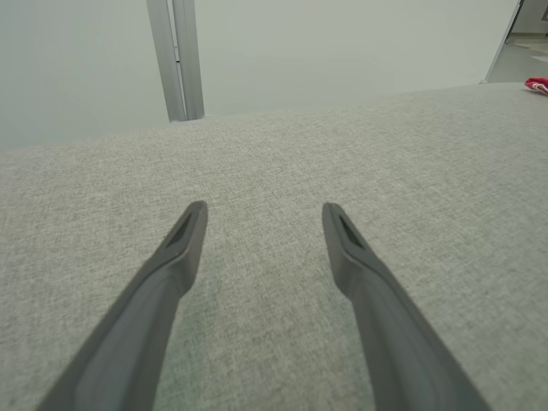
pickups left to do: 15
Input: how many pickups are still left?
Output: there are 15 pickups left.
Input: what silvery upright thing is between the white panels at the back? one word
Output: post
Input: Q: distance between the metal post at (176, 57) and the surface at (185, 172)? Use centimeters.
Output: 42.1 cm
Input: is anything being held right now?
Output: no, nothing is being held.
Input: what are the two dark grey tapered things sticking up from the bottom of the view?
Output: they're the fingers of the gripper.
